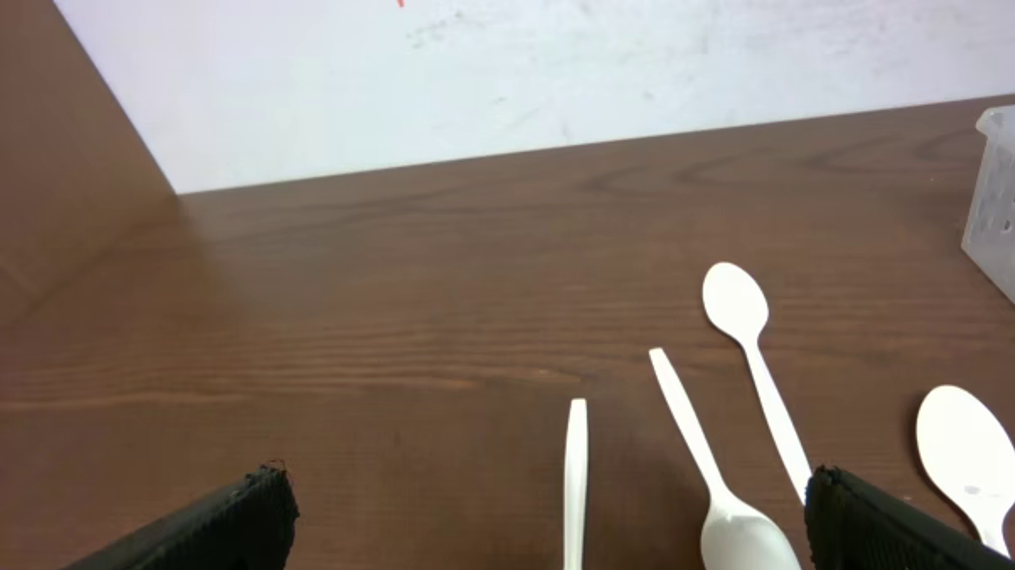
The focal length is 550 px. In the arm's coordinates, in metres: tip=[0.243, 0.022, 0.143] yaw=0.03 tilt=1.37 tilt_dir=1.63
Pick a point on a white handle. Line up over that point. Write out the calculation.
White handle: pixel (781, 427)
Going straight down, the gripper lands: below the image
Gap right in the image ≈ 0.101 m
Gap up in the image ≈ 0.128 m
Image right, in the arm's axes = (cos(yaw), sin(yaw)) = (cos(0.03), sin(0.03)) = (1.000, 0.030)
Image up, in the arm's axes = (-sin(yaw), cos(yaw)) = (-0.030, 1.000)
Move = gap right * image right + gap up * image up = 0.101 * (1.000, 0.030) + 0.128 * (-0.030, 1.000) = (0.097, 0.131) m
Target = tip + move = (0.243, 0.022) + (0.097, 0.131) = (0.340, 0.153) m
Length of the move = sqrt(0.097^2 + 0.131^2) = 0.163 m
Lined up to begin with (within 0.02 m)? 0.163 >= 0.02, so no
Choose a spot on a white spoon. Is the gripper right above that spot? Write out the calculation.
White spoon: pixel (735, 304)
Going straight down, the gripper lands: below the image
Gap right in the image ≈ 0.103 m
Gap up in the image ≈ 0.221 m
Image right, in the arm's axes = (cos(yaw), sin(yaw)) = (cos(0.03), sin(0.03)) = (1.000, 0.030)
Image up, in the arm's axes = (-sin(yaw), cos(yaw)) = (-0.030, 1.000)
Move = gap right * image right + gap up * image up = 0.103 * (1.000, 0.030) + 0.221 * (-0.030, 1.000) = (0.096, 0.224) m
Target = tip + move = (0.243, 0.022) + (0.096, 0.224) = (0.339, 0.246) m
Length of the move = sqrt(0.096^2 + 0.224^2) = 0.244 m
Lined up (within 0.02 m)? 0.244 >= 0.02, so no
